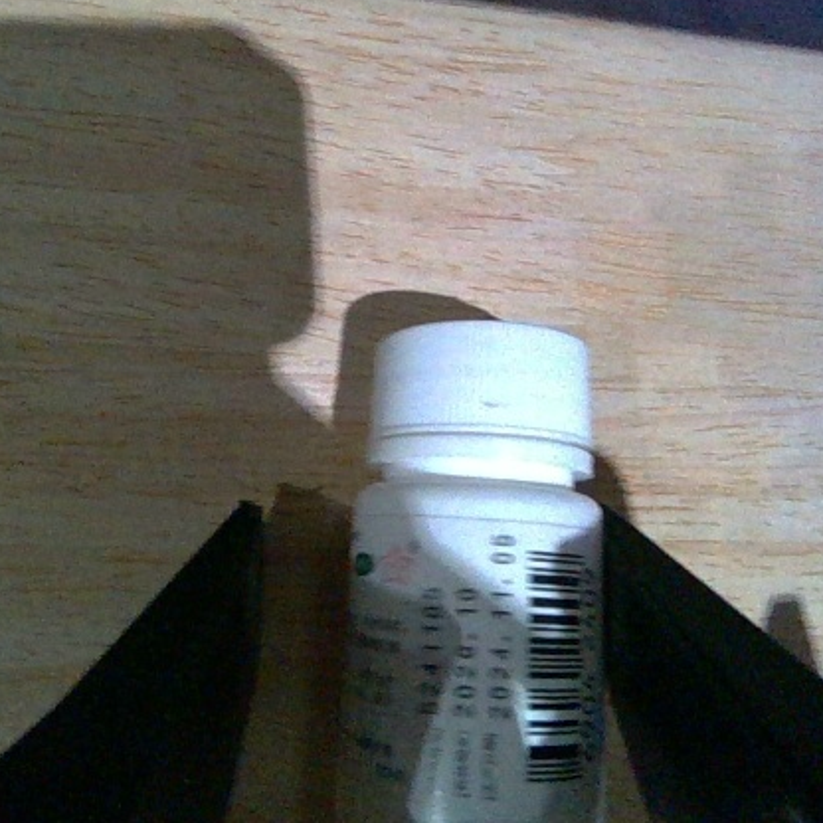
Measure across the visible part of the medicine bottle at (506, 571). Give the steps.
True size ≈ 2.9 cm
Edge pixels: (351, 571), (602, 571)
Apparent size = 602 - 351 = 251 px
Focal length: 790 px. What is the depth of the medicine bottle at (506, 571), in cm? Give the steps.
Depth = focal length · true size / apparent size = 790 · 2.9 / 251 = 9.1 cm
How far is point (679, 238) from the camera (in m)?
0.131
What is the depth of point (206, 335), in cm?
11.2
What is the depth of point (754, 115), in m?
0.141
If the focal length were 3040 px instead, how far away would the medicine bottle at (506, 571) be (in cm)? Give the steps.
Depth = focal length · true size / apparent size = 3040 · 2.9 / 251 = 35.1 cm
